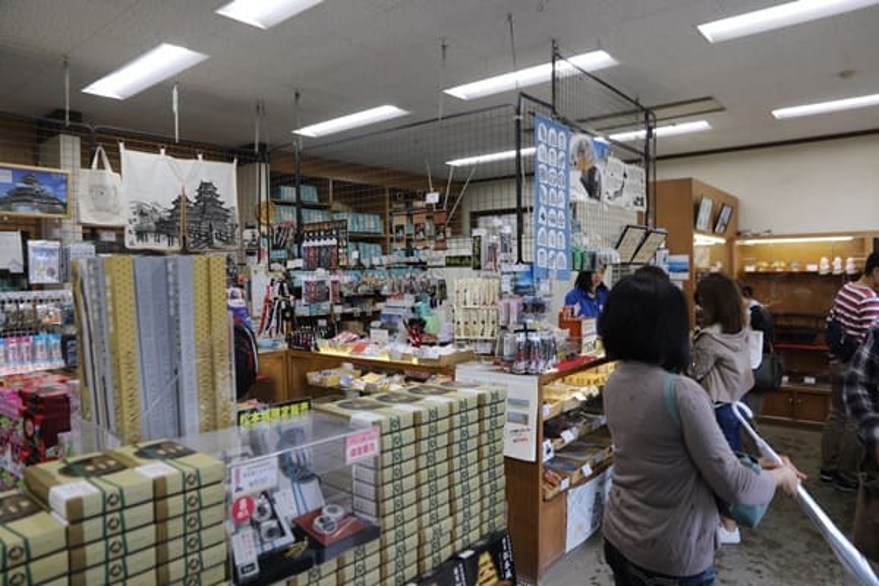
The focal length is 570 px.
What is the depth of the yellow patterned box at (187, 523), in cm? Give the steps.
Edges: (156, 533), (225, 512)
Real size: about 12.3 cm
Size in pixels = sqrt((225 - 156)^2 + (533 - 512)^2) = 72 px
Distance = focal length * real size / size in pixels = 570 * 12.3 / 72 = 97.4 cm
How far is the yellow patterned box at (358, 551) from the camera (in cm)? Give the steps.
Edges: (337, 562), (380, 545)
Real size: about 10.0 cm
Size in pixels = sqrt((380 - 337)^2 + (562 - 545)^2) = 46 px
Distance = focal length * real size / size in pixels = 570 * 10.0 / 46 = 123.9 cm
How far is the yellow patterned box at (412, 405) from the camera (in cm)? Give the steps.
Edges: (372, 397), (450, 410)
Real size: about 20.0 cm
Size in pixels = sqrt((450 - 372)^2 + (410 - 397)^2) = 79 px
Distance = focal length * real size / size in pixels = 570 * 20.0 / 79 = 144.3 cm
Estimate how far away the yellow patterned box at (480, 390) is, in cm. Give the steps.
Edges: (431, 385), (505, 391)
Real size: about 21.4 cm
Size in pixels = sqrt((505 - 431)^2 + (391 - 385)^2) = 74 px
Distance = focal length * real size / size in pixels = 570 * 21.4 / 74 = 164.8 cm
